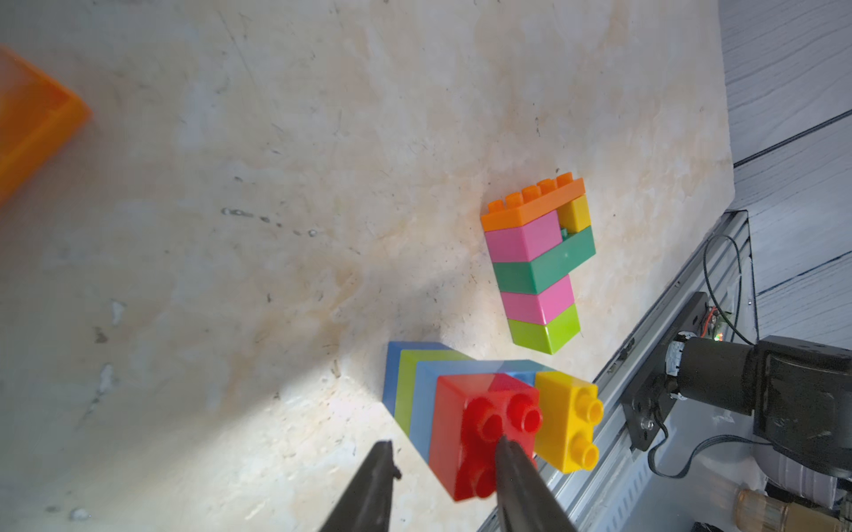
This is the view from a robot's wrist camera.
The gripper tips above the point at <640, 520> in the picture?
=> yes
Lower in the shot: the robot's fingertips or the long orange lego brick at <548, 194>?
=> the robot's fingertips
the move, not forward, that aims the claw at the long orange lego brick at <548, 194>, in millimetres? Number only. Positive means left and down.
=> (-62, -54)
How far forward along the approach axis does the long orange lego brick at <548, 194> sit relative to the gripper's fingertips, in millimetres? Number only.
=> 104
